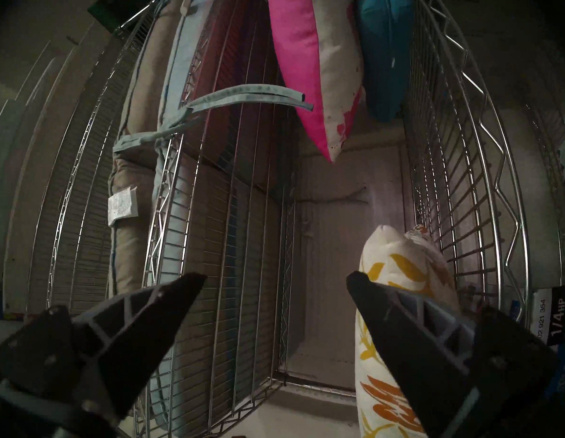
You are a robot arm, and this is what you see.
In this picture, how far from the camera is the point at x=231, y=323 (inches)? Around 17.1 in
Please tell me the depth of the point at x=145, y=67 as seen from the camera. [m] Around 0.460 m
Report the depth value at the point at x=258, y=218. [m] Around 0.553 m
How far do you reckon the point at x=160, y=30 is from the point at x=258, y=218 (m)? Around 0.528 m
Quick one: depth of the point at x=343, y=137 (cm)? Around 45.9 cm
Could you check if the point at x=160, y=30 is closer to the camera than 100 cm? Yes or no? Yes
